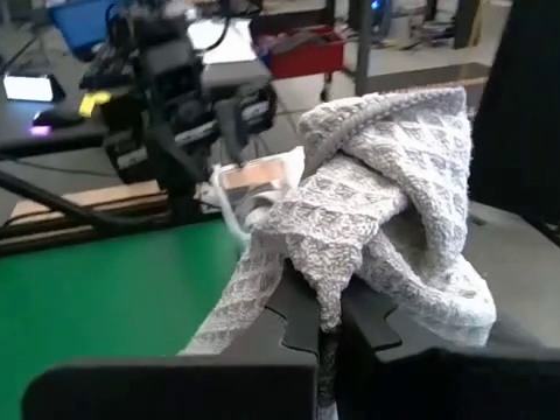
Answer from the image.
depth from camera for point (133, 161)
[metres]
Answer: 0.427
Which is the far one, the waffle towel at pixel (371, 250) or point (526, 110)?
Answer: point (526, 110)
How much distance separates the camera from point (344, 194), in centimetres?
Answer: 9.7
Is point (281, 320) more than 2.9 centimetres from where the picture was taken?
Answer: Yes
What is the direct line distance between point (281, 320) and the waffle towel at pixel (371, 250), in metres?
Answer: 0.034
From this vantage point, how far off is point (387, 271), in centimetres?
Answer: 9.4
